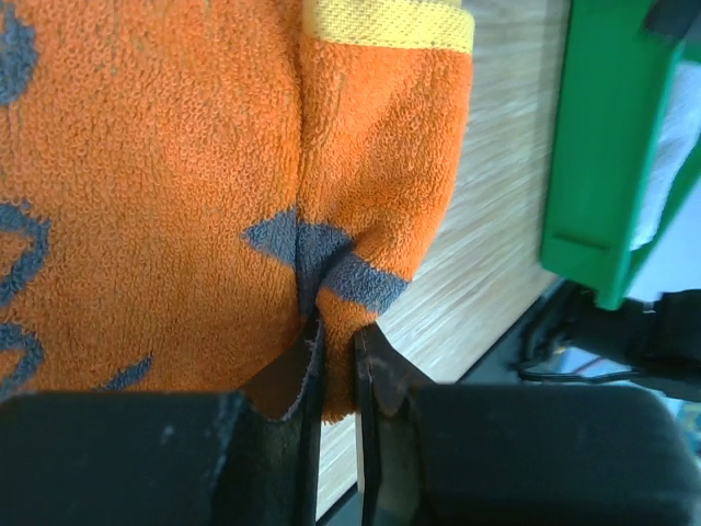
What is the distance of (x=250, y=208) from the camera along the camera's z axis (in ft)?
0.38

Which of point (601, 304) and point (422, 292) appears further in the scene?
point (601, 304)

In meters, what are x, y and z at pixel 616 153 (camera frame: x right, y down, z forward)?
(0.167, -0.070, 0.269)

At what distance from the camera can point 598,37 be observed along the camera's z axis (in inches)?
9.84

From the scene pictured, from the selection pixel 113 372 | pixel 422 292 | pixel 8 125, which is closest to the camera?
pixel 8 125

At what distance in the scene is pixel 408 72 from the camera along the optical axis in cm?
11.2

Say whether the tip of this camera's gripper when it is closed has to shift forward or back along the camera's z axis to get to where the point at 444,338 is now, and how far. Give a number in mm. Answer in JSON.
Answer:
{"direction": "forward", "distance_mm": 109}

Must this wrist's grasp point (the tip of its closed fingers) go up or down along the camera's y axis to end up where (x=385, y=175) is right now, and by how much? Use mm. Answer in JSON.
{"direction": "up", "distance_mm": 44}

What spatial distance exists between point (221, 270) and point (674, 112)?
1.056 ft

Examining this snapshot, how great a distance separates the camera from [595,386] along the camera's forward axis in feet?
0.11

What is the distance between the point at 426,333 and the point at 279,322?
129 mm

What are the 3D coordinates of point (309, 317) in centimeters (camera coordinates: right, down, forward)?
(-1.3, 1.6, 13.3)

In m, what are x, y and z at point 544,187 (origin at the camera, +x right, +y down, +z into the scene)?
(0.142, -0.057, 0.314)

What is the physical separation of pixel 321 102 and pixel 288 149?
0.01m

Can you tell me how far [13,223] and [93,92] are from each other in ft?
0.10

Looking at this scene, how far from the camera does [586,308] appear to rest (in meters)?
0.40

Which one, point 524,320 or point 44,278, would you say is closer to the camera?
point 44,278

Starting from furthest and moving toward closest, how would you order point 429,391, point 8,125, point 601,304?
1. point 601,304
2. point 8,125
3. point 429,391

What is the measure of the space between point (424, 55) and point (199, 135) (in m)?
0.06

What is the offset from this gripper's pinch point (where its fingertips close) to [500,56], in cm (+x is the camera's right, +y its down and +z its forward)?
(7.9, -12.4, 6.7)

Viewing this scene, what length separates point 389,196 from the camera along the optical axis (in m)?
0.12

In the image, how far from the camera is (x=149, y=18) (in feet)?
0.29

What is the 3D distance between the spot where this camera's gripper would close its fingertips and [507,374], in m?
0.27

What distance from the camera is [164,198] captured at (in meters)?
0.10

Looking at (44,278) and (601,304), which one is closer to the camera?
(44,278)

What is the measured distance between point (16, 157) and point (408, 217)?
0.09 metres

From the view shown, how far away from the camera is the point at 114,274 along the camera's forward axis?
0.10 meters
